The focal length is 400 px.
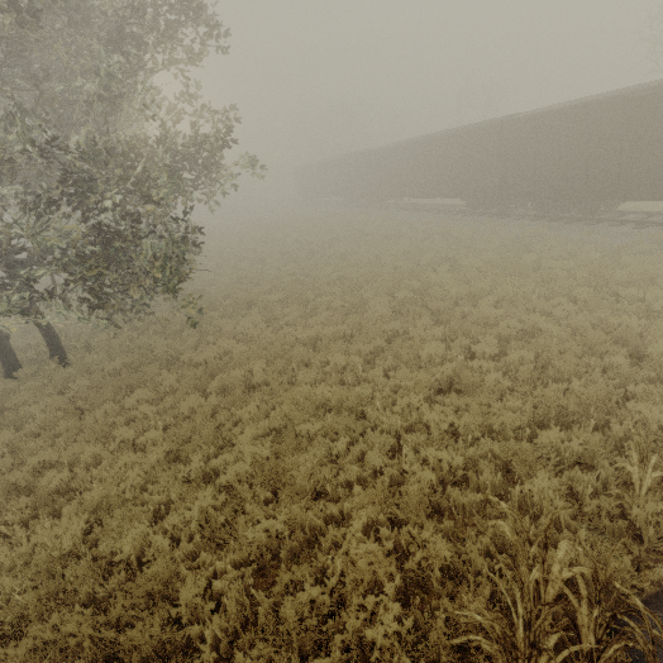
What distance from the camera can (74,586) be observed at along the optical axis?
552 cm

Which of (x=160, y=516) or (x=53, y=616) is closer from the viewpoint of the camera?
(x=53, y=616)

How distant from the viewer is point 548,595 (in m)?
3.77

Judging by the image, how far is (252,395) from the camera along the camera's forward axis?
9528 millimetres

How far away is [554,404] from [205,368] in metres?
8.14

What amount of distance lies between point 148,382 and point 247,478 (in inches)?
182

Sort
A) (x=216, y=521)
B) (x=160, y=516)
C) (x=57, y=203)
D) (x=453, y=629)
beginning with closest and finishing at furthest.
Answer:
(x=453, y=629), (x=216, y=521), (x=160, y=516), (x=57, y=203)

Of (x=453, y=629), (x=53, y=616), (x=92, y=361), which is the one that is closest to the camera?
(x=453, y=629)

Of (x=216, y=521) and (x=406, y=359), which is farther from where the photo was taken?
(x=406, y=359)

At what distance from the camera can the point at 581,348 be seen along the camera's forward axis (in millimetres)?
8351

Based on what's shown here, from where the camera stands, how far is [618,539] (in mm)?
5024

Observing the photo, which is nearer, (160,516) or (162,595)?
(162,595)

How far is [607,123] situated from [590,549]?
15942 mm

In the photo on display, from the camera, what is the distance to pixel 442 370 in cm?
841

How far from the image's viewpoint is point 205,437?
25.3 ft

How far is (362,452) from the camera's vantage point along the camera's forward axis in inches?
279

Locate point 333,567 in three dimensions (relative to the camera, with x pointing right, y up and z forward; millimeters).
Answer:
(29, -2859, 5053)

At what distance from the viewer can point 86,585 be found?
218 inches

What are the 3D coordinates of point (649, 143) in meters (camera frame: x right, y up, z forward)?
(10.93, 6.46, 13.36)

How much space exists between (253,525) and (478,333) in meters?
6.95

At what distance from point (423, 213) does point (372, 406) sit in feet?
75.5

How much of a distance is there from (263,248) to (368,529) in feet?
74.5

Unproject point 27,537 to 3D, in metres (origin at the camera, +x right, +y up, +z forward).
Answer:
(-4.84, -3.26, 6.73)
